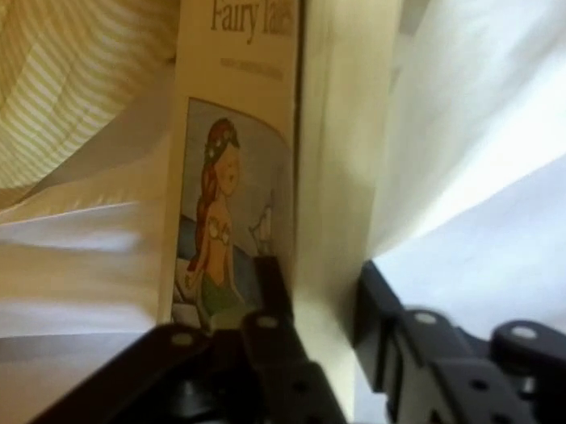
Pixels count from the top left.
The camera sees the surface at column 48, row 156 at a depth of thirty-two centimetres.
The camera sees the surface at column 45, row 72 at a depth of twenty-nine centimetres.
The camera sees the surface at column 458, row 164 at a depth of eighteen centimetres.
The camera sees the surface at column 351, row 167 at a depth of fourteen centimetres.
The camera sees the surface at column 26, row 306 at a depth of thirty-six centimetres.
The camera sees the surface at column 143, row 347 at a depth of eleven centimetres.
